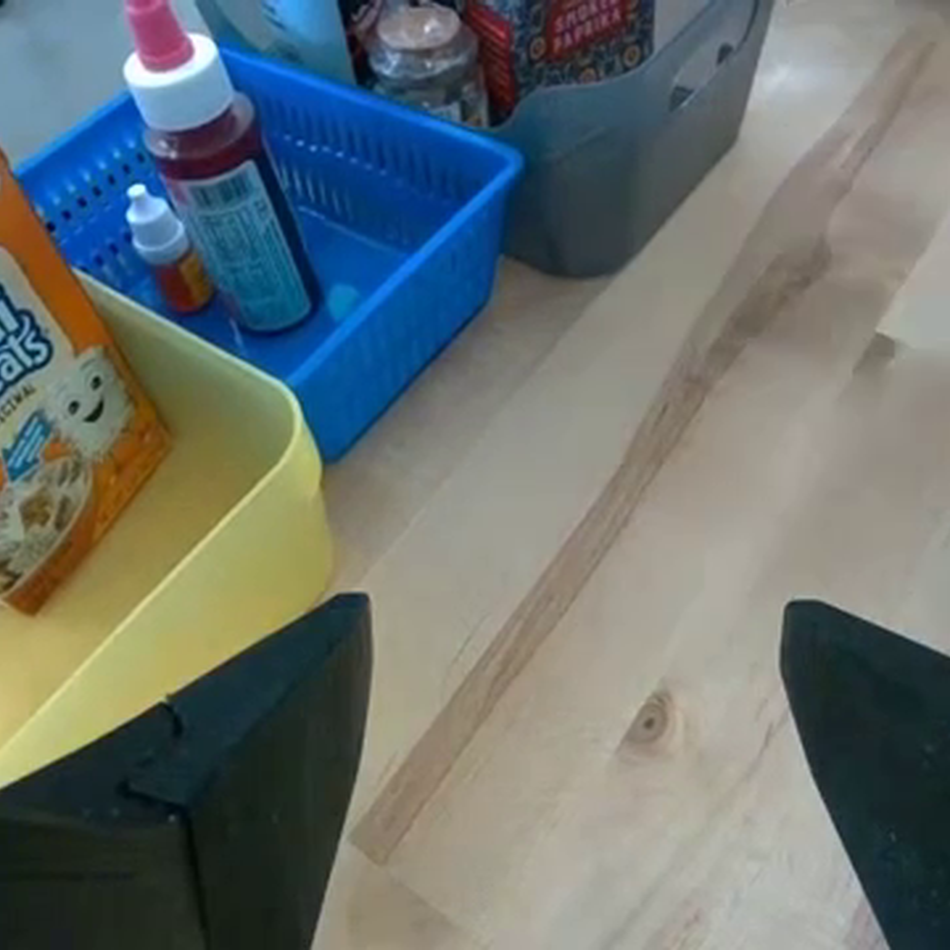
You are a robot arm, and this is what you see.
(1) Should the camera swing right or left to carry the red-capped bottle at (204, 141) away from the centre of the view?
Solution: right
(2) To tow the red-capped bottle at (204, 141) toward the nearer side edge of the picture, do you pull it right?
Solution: no
